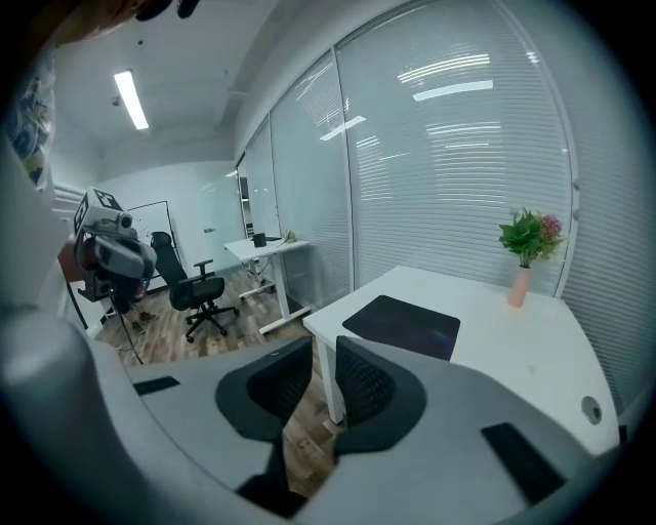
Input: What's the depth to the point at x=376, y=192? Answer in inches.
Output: 32.6 inches
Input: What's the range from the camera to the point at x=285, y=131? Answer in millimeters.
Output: 1340 millimeters
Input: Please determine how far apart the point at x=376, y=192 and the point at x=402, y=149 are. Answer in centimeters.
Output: 27.0 centimeters
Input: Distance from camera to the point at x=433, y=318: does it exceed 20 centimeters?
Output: yes
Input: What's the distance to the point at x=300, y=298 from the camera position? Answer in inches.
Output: 72.3 inches
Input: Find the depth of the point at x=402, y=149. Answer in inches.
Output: 25.5 inches
